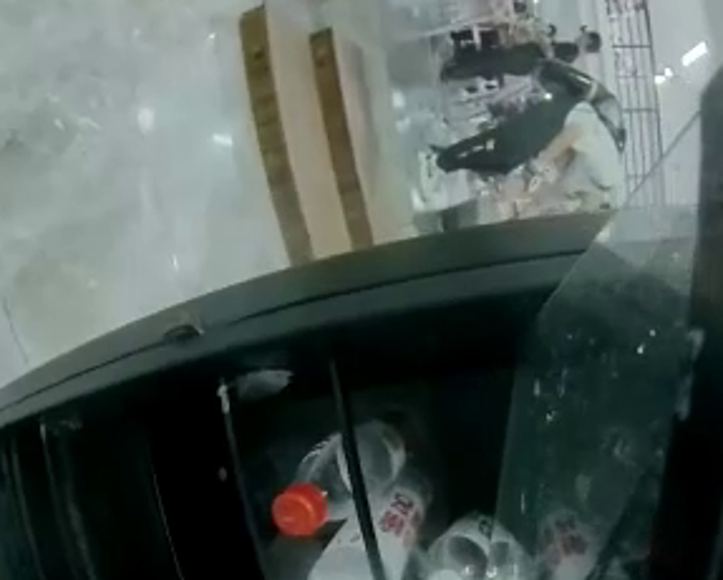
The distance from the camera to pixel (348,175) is 1749 mm.
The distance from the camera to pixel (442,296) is 181 mm.
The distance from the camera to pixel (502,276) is 172 mm.
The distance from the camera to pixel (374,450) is 311 mm.
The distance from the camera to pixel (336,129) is 1734 mm.
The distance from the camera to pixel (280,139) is 1448 mm.
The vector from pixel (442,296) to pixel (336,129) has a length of 1701 mm.
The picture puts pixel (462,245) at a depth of 184 mm.
